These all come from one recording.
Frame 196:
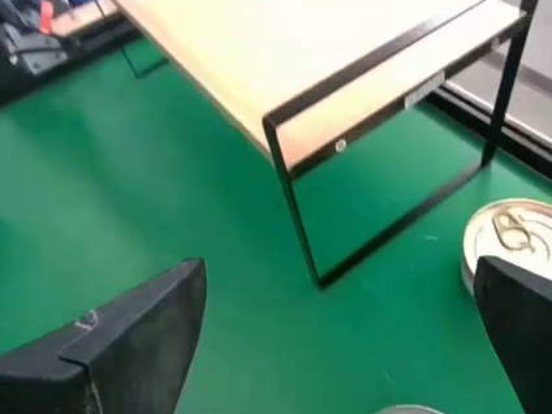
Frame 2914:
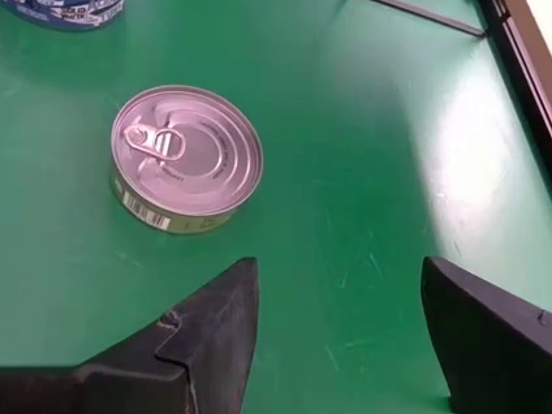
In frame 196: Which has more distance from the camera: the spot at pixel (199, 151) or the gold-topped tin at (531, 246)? spot at pixel (199, 151)
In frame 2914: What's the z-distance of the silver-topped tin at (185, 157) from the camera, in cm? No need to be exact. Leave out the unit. 24
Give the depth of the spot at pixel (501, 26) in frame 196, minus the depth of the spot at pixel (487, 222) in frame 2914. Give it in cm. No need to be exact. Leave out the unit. -11
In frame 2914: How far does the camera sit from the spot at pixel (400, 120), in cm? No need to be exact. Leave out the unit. 38
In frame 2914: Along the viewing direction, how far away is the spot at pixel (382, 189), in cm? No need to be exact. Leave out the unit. 33
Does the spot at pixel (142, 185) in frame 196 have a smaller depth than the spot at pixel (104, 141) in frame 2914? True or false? false
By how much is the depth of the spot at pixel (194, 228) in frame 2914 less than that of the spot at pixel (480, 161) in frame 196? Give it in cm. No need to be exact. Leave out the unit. 12
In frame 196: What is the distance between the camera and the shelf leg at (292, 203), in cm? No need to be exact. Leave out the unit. 25
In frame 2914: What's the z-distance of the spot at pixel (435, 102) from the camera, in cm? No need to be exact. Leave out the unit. 41
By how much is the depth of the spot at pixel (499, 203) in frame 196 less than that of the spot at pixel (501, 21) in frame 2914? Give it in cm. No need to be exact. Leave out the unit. 20
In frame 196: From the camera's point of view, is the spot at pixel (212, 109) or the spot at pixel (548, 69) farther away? spot at pixel (548, 69)
